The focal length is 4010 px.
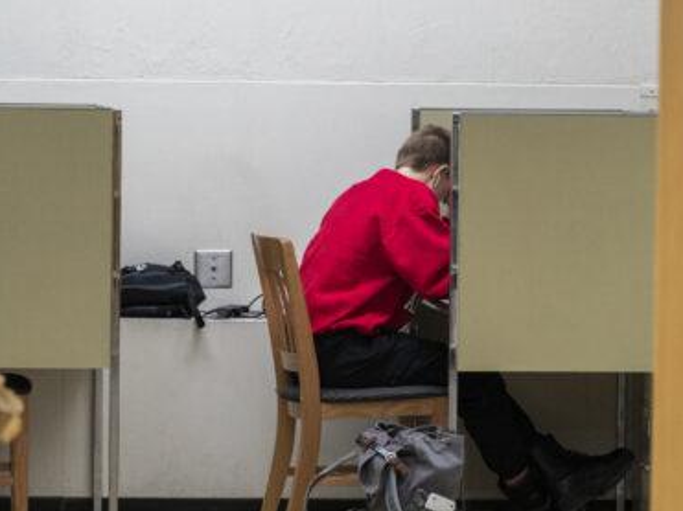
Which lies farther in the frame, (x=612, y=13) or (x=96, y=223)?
(x=612, y=13)

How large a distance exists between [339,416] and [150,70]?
1.76 meters

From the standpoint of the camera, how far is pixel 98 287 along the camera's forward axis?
11.0m

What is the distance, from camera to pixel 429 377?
1145 centimetres

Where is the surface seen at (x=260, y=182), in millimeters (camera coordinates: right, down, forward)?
(-256, -230, 12659)

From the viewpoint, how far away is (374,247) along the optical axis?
37.8ft

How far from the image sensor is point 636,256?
1130cm

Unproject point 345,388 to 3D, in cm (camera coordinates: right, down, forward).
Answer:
(1, 38, 1143)

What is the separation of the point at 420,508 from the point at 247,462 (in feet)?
5.94

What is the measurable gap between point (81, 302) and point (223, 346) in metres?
1.52

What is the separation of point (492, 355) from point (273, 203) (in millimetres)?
1676

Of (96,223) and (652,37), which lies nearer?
(96,223)

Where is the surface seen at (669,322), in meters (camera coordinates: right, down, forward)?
(0.40, 0.08, 4.85)

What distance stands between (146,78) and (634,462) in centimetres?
203

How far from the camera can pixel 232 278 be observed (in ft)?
41.5

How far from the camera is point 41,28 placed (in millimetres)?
12589

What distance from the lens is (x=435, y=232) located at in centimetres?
1149

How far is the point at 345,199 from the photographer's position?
11.6 metres

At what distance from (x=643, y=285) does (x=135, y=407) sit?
6.33 feet

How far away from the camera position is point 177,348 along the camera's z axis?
489 inches
